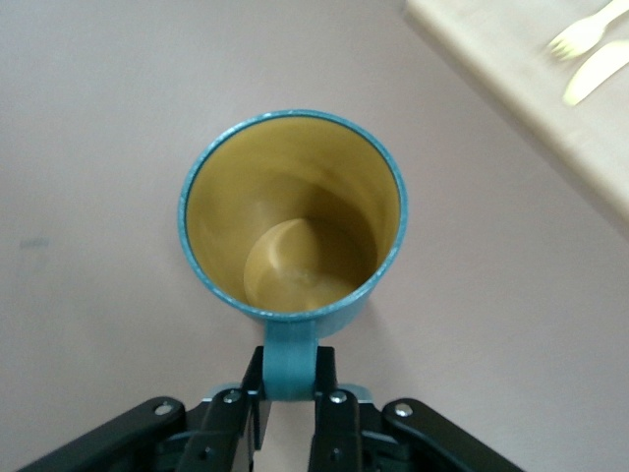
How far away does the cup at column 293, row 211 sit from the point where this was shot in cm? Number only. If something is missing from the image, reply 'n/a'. 20.6
